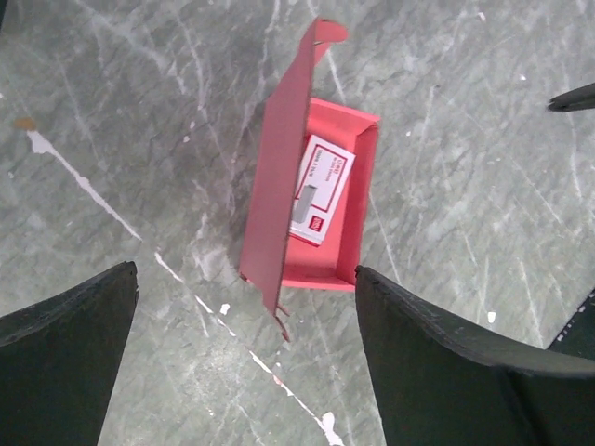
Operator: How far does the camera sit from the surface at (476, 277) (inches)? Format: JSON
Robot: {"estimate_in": 14.5}
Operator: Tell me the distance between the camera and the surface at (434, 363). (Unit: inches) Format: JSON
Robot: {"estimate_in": 3.3}
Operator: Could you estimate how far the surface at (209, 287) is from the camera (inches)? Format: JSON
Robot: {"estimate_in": 11.0}
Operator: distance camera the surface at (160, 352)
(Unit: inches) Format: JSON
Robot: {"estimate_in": 10.6}
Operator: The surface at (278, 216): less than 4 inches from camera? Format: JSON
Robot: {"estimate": false}
